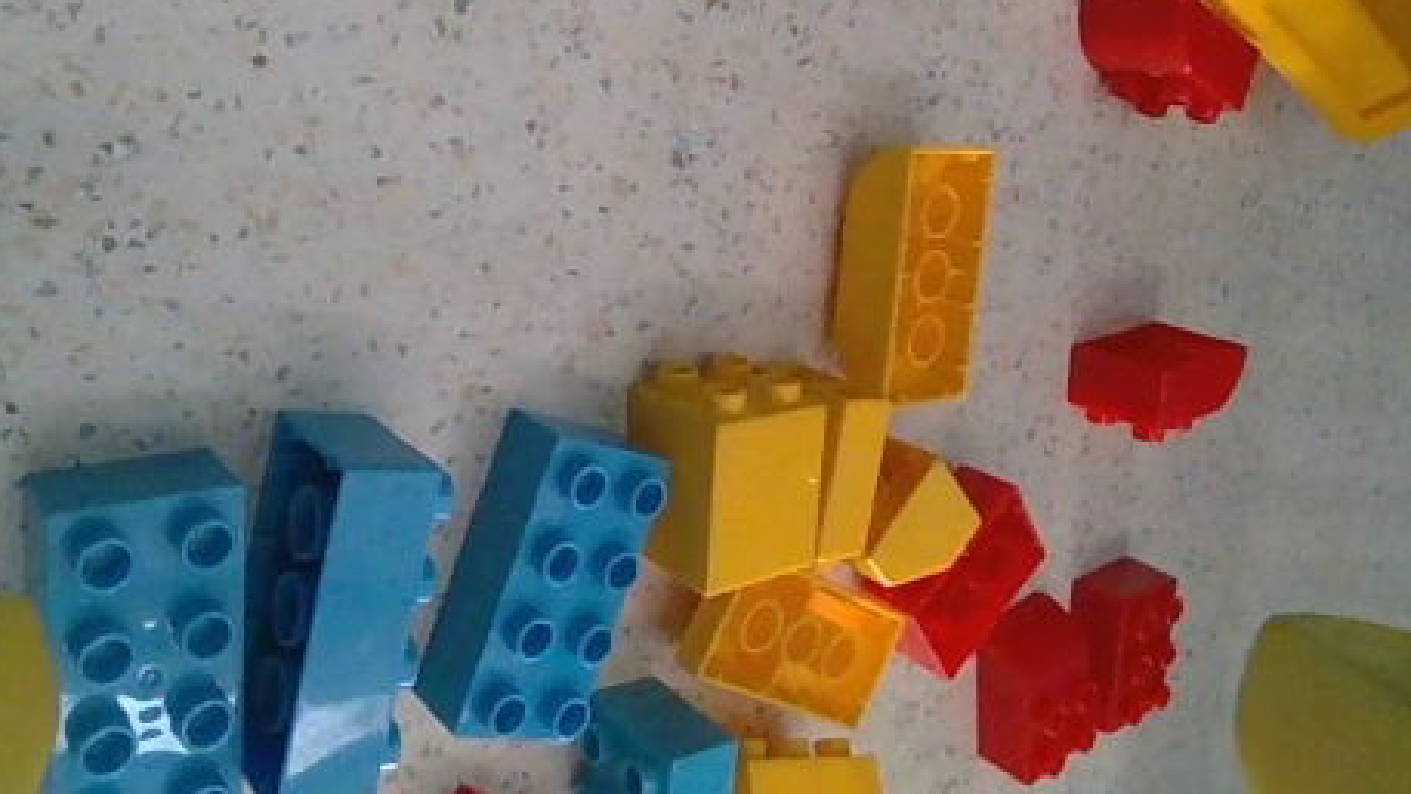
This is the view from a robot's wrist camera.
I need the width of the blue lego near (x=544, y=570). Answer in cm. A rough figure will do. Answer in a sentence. The span of the blue lego near (x=544, y=570) from edge to edge is 4 centimeters.
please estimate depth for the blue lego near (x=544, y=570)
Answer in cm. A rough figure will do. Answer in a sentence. From where the picture was taken, the blue lego near (x=544, y=570) is about 24 centimeters away.
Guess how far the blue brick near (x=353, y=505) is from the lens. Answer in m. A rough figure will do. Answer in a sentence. Seen from the camera, the blue brick near (x=353, y=505) lies at a depth of 0.20 meters.
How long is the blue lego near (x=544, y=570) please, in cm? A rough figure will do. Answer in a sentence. The object referred to as the blue lego near (x=544, y=570) is roughly 6 centimeters long.
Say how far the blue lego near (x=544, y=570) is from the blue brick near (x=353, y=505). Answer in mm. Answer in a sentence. In the real scene, the blue lego near (x=544, y=570) and the blue brick near (x=353, y=505) are separated by 51 millimeters, point to point.
